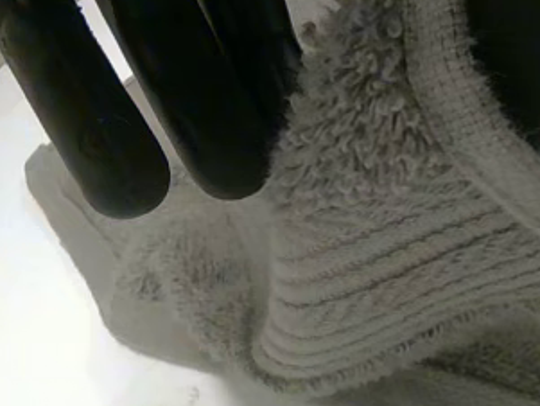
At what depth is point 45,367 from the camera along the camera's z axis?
27.5 cm

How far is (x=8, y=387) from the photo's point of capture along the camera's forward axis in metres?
0.28

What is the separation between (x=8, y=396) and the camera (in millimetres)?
277

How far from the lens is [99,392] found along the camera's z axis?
0.800ft

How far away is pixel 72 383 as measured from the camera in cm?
25.6

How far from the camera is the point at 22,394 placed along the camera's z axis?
0.27 m
